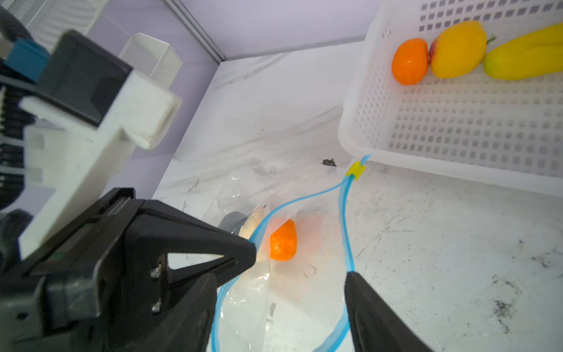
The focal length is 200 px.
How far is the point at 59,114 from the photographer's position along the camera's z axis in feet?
0.269

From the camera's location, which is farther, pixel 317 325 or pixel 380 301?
pixel 317 325

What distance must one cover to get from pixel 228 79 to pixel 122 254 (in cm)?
63.8

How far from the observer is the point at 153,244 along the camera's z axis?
0.105 metres

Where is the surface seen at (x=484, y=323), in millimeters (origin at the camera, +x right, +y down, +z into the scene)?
(218, 152, 209)

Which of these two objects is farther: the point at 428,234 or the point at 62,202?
the point at 428,234

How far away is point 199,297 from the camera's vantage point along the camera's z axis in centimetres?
7.8

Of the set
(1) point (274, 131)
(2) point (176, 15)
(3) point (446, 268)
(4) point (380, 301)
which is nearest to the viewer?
(4) point (380, 301)

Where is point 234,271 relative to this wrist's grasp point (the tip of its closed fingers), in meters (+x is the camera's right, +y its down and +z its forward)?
(-0.029, 0.017, 0.045)

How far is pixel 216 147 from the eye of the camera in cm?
55.1

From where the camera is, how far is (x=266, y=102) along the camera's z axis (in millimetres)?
512

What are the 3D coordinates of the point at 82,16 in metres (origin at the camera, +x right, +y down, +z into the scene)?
(-0.376, -0.276, 0.380)

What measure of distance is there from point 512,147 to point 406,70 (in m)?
0.158

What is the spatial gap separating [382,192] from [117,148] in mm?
317

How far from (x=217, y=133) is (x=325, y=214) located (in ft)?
1.276

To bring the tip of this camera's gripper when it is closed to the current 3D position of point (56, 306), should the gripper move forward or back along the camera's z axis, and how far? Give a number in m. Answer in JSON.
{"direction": "back", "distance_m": 0.022}

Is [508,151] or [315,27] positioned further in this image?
[315,27]

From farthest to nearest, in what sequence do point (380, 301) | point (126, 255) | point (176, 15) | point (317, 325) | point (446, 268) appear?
point (176, 15) > point (317, 325) > point (446, 268) > point (126, 255) > point (380, 301)

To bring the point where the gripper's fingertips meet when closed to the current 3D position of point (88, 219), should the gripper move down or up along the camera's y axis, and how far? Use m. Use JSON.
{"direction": "up", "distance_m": 0.025}

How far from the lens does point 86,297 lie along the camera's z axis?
7.5 cm

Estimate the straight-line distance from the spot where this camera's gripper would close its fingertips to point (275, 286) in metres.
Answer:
0.271

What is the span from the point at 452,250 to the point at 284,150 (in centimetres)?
30.1

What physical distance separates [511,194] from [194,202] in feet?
1.864

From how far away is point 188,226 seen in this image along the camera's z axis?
125 millimetres

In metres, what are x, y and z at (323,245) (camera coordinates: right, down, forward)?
(0.074, 0.113, 0.317)

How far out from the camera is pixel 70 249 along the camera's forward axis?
8.5 cm

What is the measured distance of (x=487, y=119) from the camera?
26.4 centimetres
